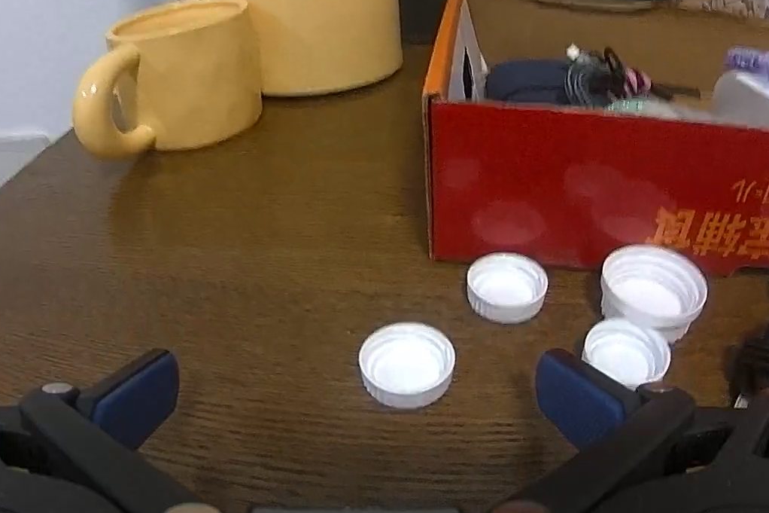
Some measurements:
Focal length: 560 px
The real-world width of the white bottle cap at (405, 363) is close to 29 mm.
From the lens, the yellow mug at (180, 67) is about 306 mm away.
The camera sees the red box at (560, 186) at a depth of 191 mm.
